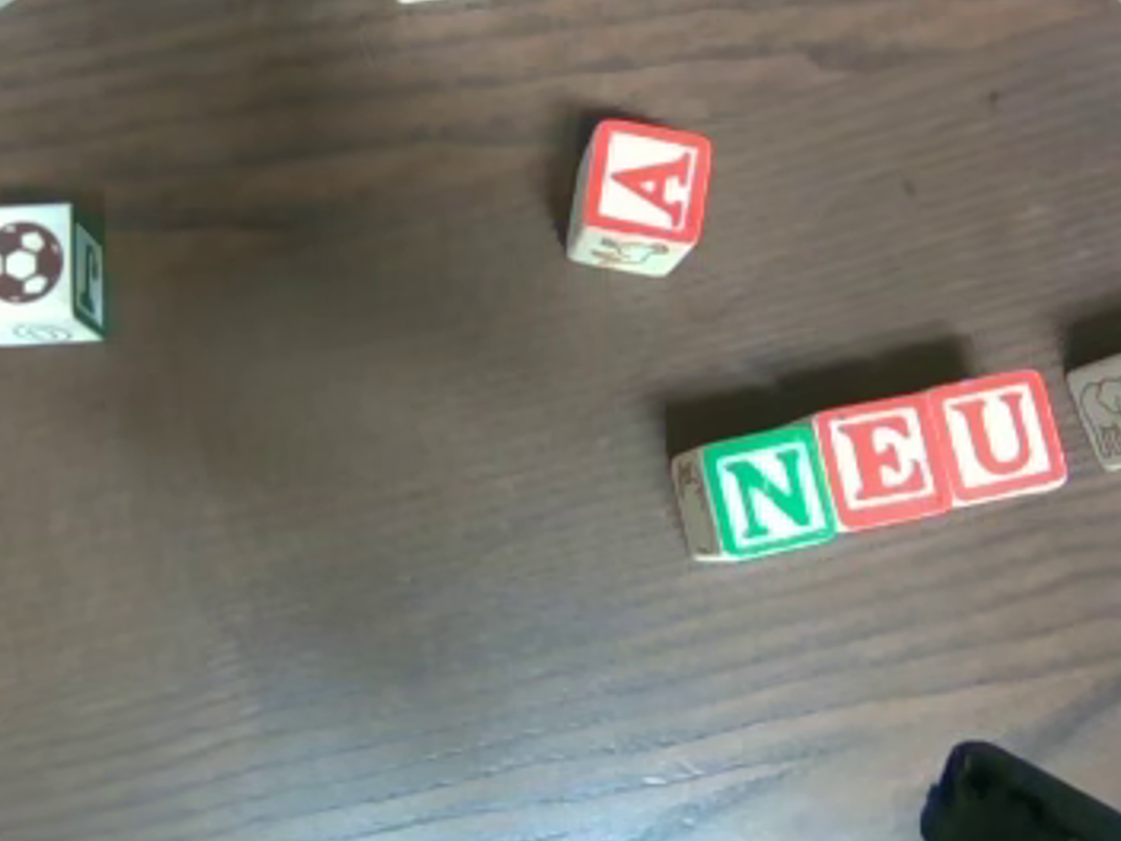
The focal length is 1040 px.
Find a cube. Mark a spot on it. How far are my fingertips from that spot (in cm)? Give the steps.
Where the fingertips would meet: pixel (407, 804), depth ~ 9.5 cm
Cube: pixel (23, 250), depth ~ 25.8 cm
Forward = object depth - fingertip depth = 25.8 - 9.5 = 16.3 cm
Right of the fingertips ~ -9.7 cm
Down from the fingertips ~ -8.1 cm
Straight-line distance = sqrt(forward**2 + right**2 + down**2) = sqrt(16.3**2 + (-9.7)**2 + (-8.1)**2) = 20.6 cm
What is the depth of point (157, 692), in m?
0.28
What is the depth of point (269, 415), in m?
0.28
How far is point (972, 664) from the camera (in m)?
0.28
